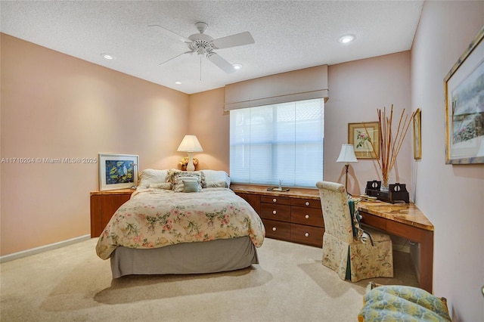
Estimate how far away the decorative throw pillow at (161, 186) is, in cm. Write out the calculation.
Endpoints: (149, 186), (171, 186)
Physical size ≈ 36.3 cm
Apparent size = 171 - 149 = 22 px
Focal length ≈ 230 px
Depth = focal length × physical size / apparent size = 230 × 36.3 / 22 = 379.5 cm
